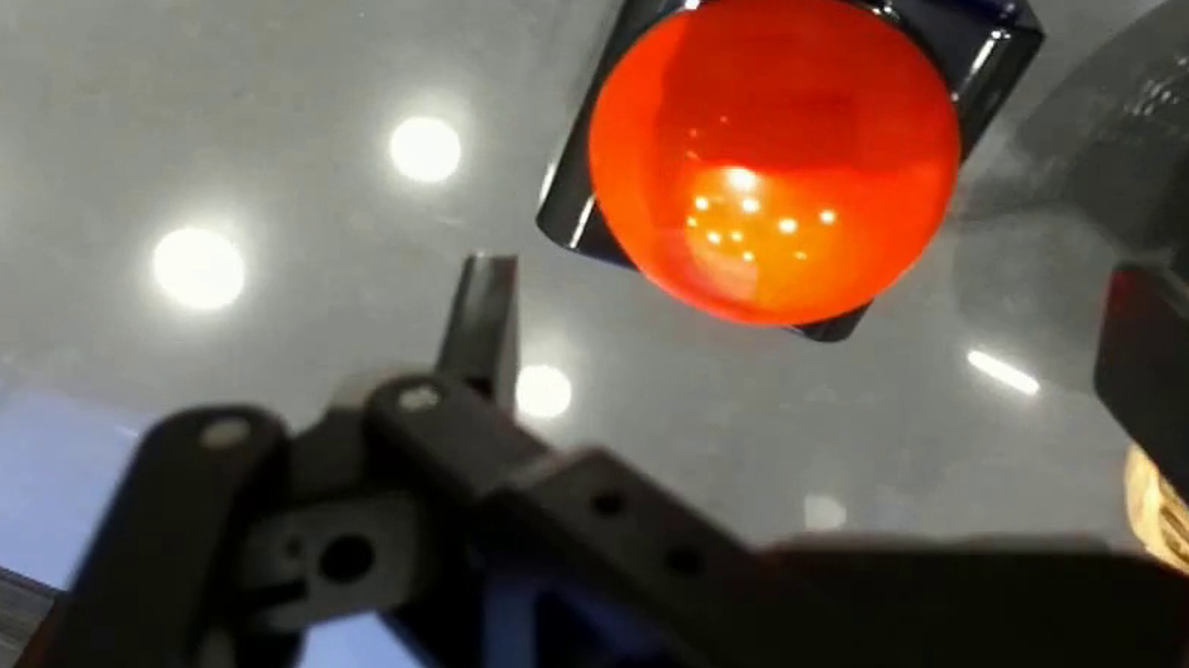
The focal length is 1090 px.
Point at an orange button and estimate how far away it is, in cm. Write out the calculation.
Pixel: (774, 144)
Opposite edges: (590, 158), (959, 158)
Span in pixels = 959 − 590 = 369 px
Real span ≈ 8.8 cm
Depth = focal length × real span ÷ span in pixels = 1090 × 8.8 ÷ 369 = 26.0 cm
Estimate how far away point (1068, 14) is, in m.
0.328
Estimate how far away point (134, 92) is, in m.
0.378
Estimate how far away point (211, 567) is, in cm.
8.9
